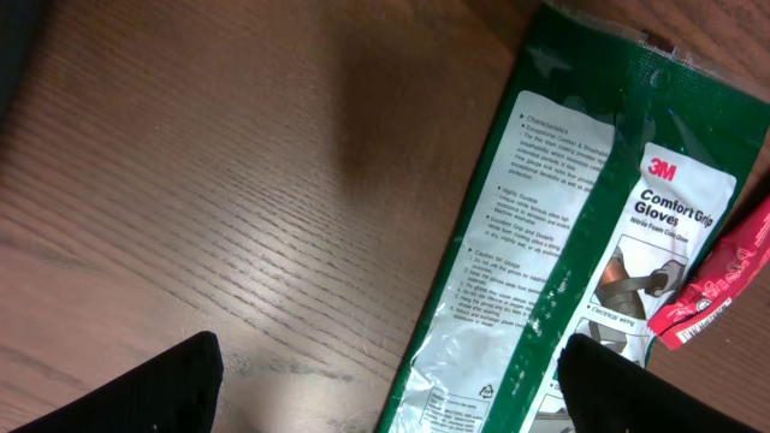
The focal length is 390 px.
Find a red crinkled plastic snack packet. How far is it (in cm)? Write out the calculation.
Position in the image: (736, 260)
Endpoints: (706, 261), (740, 291)
Size in the image = sqrt((740 - 706)^2 + (291 - 261)^2) = 45 px
True size: about 2.4 cm
Distance from the camera = focal length * true size / size in the image = 390 * 2.4 / 45 = 20.8 cm
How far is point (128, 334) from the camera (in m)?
0.206
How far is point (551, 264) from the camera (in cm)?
19.7
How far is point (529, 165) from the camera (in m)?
0.187
